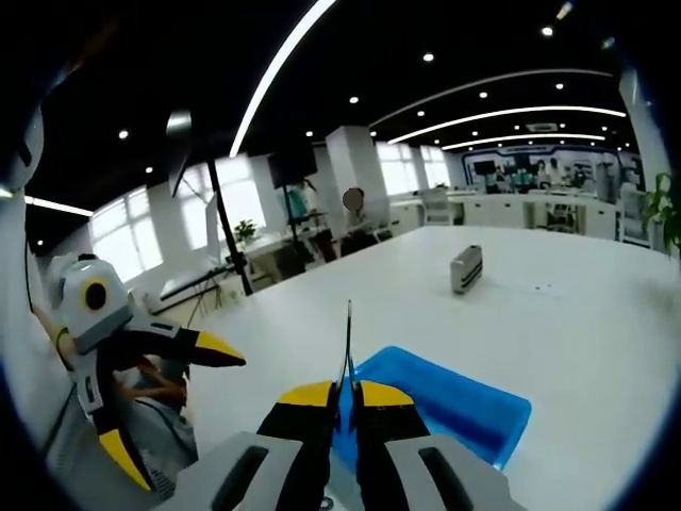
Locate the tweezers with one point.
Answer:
(348, 346)

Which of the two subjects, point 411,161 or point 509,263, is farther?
point 411,161

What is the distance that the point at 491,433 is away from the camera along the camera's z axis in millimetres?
130

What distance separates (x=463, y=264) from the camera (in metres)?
0.379

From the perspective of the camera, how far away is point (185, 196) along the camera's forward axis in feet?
10.671

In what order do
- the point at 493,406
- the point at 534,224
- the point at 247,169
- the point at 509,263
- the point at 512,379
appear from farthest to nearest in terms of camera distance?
the point at 247,169
the point at 534,224
the point at 509,263
the point at 512,379
the point at 493,406

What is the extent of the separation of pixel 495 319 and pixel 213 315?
0.691 meters

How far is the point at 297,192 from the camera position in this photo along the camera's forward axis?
70.31 inches

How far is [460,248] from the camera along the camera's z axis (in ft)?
2.197

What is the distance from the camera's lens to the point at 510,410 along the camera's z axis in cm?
11.8

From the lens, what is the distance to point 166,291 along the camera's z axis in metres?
0.587

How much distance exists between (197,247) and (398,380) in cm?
432.4

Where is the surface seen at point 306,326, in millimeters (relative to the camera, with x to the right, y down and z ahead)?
(-71, 102, 426)

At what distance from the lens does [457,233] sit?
33.90 inches

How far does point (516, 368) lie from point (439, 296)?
233 mm

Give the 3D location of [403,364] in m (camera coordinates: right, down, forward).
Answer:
(0.063, 0.096, 0.218)

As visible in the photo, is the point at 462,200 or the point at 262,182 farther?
the point at 262,182

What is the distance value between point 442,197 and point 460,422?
2.943m
